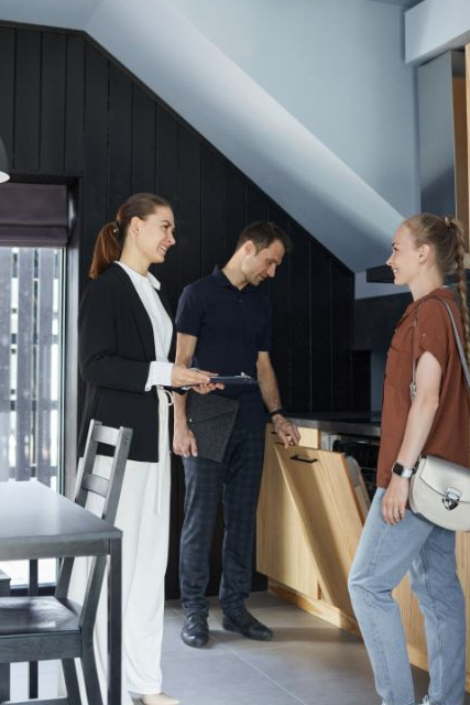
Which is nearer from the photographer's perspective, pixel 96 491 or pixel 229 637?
pixel 96 491

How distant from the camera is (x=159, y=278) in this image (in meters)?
4.25

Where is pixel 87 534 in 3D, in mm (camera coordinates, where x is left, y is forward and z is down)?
(321, 1941, 396)

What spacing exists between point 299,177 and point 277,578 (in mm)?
1885

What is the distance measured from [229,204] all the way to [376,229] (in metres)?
0.78

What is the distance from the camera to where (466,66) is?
134 inches

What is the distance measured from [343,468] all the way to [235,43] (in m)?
1.76

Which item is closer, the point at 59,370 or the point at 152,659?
the point at 152,659

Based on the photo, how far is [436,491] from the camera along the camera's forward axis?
2.36 metres

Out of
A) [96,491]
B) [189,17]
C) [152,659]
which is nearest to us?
[96,491]

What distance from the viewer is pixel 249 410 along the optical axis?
375cm

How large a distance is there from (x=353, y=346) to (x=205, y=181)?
1144 millimetres

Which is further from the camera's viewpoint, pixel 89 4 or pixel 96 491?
pixel 89 4

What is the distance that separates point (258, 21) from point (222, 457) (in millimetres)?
1802

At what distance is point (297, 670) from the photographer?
3283mm

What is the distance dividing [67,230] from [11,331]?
61 centimetres

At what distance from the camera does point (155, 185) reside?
426 centimetres

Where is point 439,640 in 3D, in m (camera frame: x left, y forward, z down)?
(-0.59, 2.58, 0.82)

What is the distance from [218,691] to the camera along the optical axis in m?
3.06

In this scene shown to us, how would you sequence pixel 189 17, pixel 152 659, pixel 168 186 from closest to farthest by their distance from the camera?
pixel 152 659, pixel 189 17, pixel 168 186

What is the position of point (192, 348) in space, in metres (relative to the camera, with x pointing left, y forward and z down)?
(0.18, 3.69, -0.02)

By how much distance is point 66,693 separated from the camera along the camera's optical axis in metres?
2.74

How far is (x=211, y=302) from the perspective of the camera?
3.69 metres
